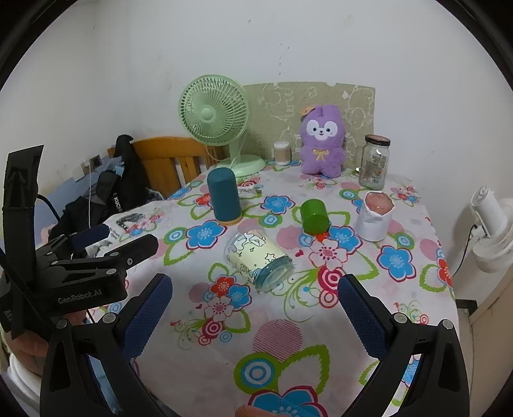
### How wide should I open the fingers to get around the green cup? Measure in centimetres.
4.7 centimetres or so.

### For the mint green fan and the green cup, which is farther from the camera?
I'd go with the mint green fan.

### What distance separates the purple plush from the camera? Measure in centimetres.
The camera is 50.1 centimetres from the purple plush.

